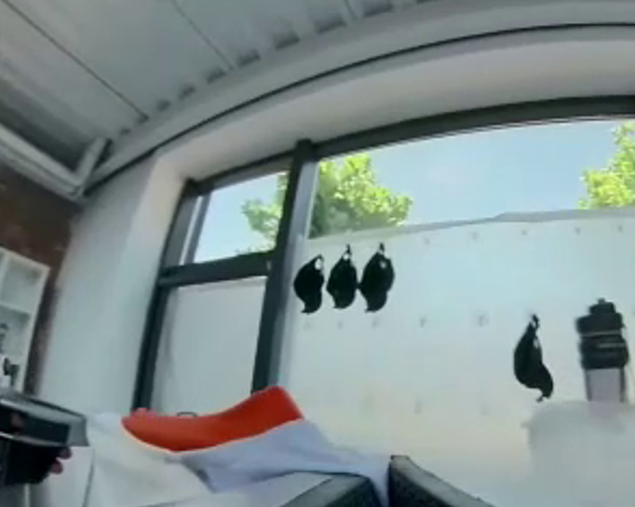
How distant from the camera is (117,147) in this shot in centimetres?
229.1

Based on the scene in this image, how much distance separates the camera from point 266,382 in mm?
1239

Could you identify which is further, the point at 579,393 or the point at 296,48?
the point at 296,48

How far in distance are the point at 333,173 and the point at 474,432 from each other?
1.357m

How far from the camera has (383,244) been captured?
134.1cm

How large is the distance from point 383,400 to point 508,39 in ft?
4.852

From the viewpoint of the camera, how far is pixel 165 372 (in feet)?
5.573

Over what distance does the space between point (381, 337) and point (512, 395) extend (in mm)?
516

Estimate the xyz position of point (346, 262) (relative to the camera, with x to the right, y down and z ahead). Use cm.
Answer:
(12.1, 3.5, 137.8)

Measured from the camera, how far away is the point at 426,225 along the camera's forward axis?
50.32 inches

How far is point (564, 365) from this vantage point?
795mm

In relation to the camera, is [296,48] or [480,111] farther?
[296,48]

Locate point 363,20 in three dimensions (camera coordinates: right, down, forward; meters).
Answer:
(0.167, -1.074, 1.364)

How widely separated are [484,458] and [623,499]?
697mm

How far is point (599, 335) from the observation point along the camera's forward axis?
1.253ft

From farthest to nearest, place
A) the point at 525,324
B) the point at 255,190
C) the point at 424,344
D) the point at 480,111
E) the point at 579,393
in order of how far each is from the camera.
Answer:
the point at 255,190 → the point at 480,111 → the point at 424,344 → the point at 525,324 → the point at 579,393

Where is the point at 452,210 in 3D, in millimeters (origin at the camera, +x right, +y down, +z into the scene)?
(540, -188, 1256)

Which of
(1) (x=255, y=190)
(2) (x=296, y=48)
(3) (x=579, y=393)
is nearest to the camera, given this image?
(3) (x=579, y=393)

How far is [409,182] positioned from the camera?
4.697 feet

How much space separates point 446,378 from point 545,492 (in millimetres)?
686

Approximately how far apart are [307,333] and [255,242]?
623 mm

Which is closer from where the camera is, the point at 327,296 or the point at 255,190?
the point at 327,296

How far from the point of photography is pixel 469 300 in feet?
3.462
